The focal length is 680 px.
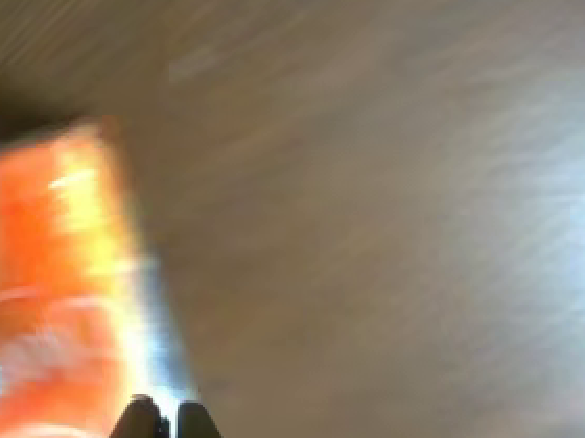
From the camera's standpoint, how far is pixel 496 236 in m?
0.148

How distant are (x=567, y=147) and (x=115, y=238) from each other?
0.091m

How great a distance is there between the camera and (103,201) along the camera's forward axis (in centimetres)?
13.4

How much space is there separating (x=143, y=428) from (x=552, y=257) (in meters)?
0.099

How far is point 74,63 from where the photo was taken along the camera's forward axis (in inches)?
5.06

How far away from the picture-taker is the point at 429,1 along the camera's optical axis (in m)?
0.134

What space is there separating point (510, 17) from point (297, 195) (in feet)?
0.172

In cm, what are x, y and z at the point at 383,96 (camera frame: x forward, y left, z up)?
(13.8, -1.7, 2.4)

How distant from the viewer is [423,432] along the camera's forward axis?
158mm

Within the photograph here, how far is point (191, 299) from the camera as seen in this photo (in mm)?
144

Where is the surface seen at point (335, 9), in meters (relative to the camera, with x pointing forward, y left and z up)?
(0.132, -0.008, 0.040)

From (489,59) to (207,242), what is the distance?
6.6 centimetres

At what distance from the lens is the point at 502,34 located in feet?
0.450

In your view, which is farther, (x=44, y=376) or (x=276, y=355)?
(x=276, y=355)

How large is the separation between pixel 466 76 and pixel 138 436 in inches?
3.74

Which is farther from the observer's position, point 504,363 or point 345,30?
point 504,363

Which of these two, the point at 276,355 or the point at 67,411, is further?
the point at 276,355

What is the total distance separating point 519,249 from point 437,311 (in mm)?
21

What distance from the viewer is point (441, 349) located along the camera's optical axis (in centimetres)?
15.3

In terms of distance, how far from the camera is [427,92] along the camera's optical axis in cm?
13.8

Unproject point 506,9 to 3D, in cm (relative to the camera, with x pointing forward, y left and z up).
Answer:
(13.6, -4.0, 4.0)
